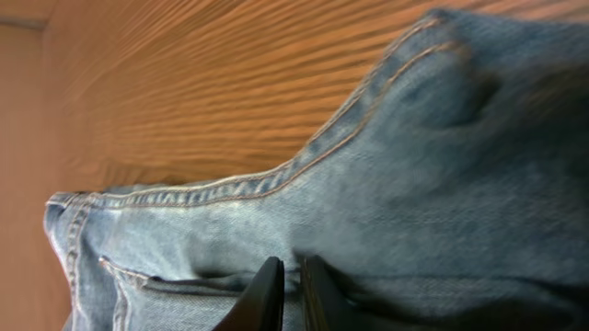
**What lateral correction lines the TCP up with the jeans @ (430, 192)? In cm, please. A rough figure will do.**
Roughly 4 cm to the right.

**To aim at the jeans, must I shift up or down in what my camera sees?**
I'd say up.

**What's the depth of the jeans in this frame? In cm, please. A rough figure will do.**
About 8 cm.

